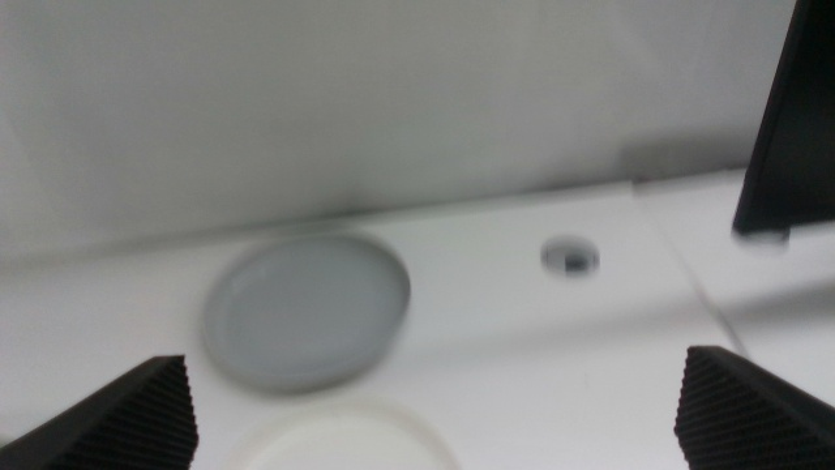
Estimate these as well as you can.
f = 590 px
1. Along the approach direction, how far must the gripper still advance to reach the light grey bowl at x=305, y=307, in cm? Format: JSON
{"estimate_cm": 37.8}
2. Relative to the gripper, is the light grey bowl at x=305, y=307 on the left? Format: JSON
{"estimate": true}
